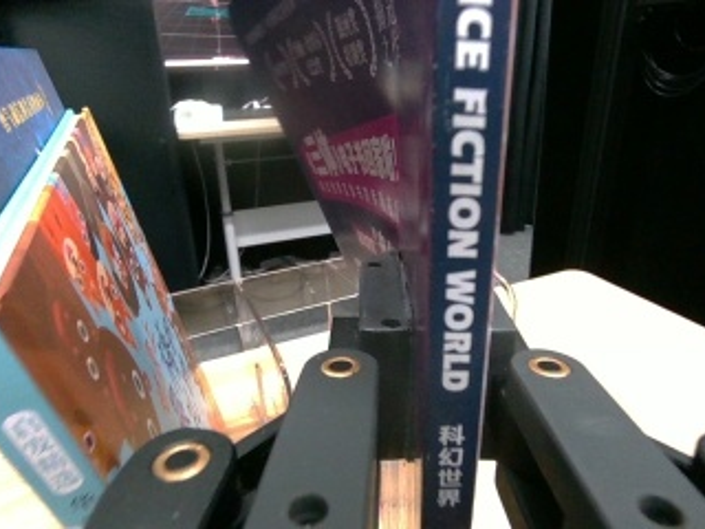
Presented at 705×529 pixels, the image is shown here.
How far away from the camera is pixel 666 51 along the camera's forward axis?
50.27 inches

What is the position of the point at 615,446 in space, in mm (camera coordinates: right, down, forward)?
(32, 22, 56)

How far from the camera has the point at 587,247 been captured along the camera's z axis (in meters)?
1.49

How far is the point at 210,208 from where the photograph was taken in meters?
1.90

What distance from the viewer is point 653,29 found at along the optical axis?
50.61 inches

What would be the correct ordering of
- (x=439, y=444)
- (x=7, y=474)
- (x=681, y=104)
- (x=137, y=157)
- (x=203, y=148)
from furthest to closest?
(x=203, y=148)
(x=137, y=157)
(x=681, y=104)
(x=7, y=474)
(x=439, y=444)

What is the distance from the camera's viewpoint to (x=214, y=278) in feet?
6.77

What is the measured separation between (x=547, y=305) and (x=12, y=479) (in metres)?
0.55

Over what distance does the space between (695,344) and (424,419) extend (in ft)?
1.82

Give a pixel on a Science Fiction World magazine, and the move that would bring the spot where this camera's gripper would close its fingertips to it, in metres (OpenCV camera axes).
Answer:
[459, 221], offset (-0.001, -0.013, -0.055)

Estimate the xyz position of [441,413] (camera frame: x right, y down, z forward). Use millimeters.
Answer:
(13, 21, 67)

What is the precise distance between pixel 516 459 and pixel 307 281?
1.102 ft

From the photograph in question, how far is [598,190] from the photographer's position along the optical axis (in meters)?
1.41

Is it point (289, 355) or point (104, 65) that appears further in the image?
point (104, 65)

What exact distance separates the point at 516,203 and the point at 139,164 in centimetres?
189.5

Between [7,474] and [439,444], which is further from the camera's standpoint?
[7,474]

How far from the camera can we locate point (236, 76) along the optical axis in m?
1.74

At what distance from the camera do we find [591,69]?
4.364 ft
